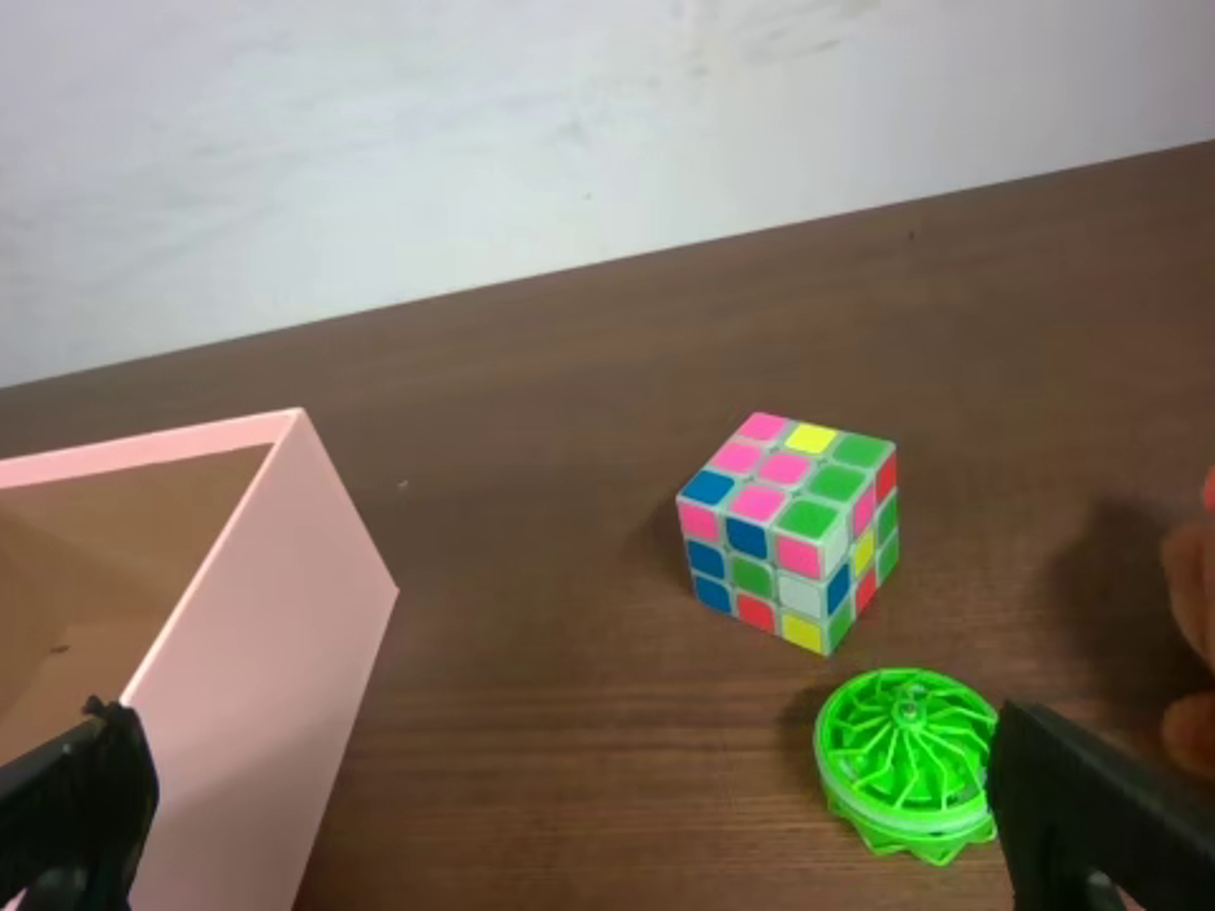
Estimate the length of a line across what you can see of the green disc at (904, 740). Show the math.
Real size ≈ 5.1 cm
Edge pixels: (904, 669), (904, 851)
Apparent size = 851 - 669 = 182 px
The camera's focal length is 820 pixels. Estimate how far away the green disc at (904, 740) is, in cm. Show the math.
Distance from the camera = focal length × real size / apparent size = 820 × 5.1 / 182 = 23.0 cm
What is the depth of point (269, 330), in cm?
67.5
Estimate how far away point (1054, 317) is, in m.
0.412
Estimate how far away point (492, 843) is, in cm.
26.4
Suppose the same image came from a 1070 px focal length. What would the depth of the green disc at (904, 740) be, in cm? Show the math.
Distance from the camera = focal length × real size / apparent size = 1070 × 5.1 / 182 = 30.0 cm
